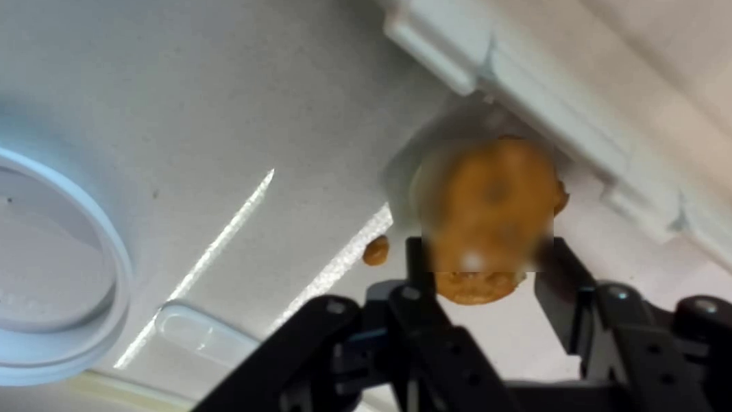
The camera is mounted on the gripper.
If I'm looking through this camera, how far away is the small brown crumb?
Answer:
19.0 centimeters
